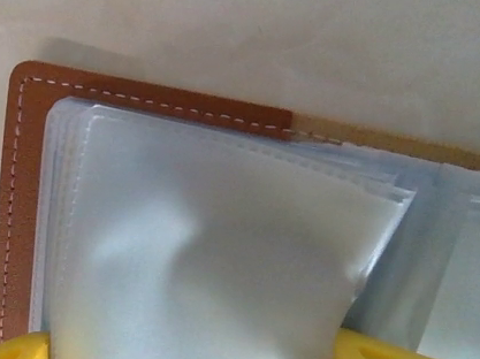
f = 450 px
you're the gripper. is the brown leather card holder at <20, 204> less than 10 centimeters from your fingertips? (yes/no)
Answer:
Yes
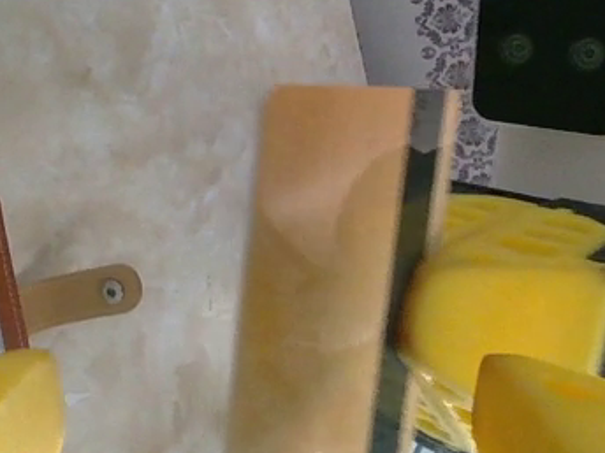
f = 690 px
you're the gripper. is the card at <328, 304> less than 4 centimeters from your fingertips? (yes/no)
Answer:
Yes
